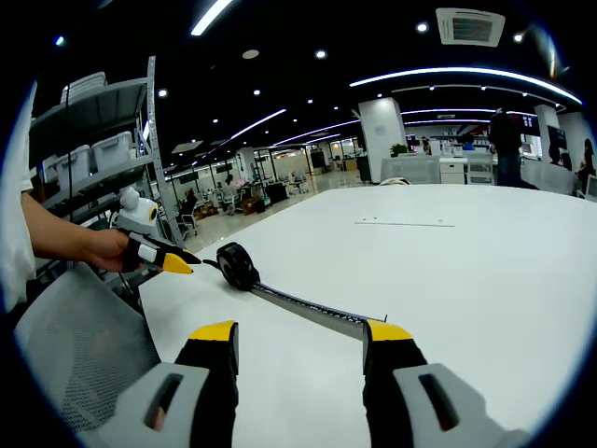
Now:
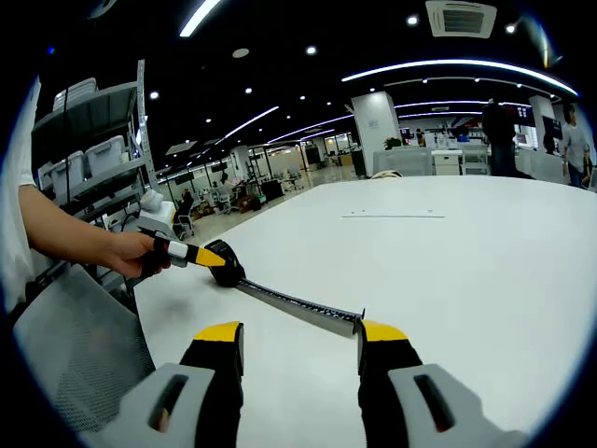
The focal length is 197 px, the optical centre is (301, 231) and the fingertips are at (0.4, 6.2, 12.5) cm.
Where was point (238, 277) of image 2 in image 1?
[252, 281]
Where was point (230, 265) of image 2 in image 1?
[245, 269]
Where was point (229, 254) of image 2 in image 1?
[244, 257]
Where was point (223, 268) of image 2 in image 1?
[237, 271]
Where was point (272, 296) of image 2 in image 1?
[290, 301]
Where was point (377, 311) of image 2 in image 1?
[394, 315]
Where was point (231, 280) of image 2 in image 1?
[245, 284]
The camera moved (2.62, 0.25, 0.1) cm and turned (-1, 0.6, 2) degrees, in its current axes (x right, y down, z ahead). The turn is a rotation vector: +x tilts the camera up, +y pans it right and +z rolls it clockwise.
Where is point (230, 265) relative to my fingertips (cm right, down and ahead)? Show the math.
In image 1: (245, 269)
Lens distortion: too large to triangulate
Estimated depth ~ 35.0 cm
Right of the camera ~ -13.2 cm
Down from the camera ~ 6.5 cm
Offset = (right, down, depth) - fingertips = (-13.2, 6.5, 35.0) - (0.4, 6.2, 12.5) = (-13.6, 0.3, 22.5) cm
Between the fingers? no
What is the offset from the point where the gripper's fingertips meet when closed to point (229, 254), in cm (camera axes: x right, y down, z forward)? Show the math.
In image 1: (244, 257)
Lens distortion: too large to triangulate
Estimated depth ~ 35.4 cm
Right of the camera ~ -13.7 cm
Down from the camera ~ 4.4 cm
Offset = (right, down, depth) - fingertips = (-13.7, 4.4, 35.4) - (0.4, 6.2, 12.5) = (-14.1, -1.8, 22.9) cm
Between the fingers? no
